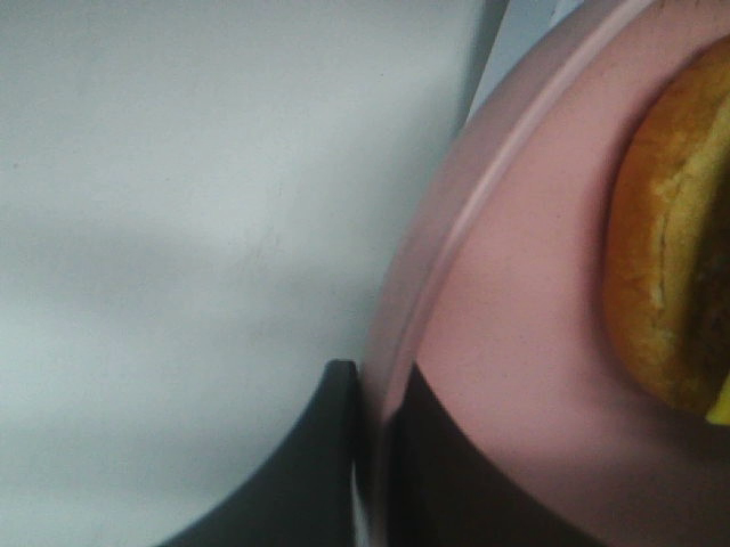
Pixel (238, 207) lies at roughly 0.202 meters from the camera.
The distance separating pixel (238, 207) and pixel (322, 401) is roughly 0.120 meters.
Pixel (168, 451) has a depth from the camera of 0.210 meters.
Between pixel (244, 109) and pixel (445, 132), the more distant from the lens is pixel (445, 132).
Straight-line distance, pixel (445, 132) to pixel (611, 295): 0.126 meters.
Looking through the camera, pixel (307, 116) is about 0.206 meters away.
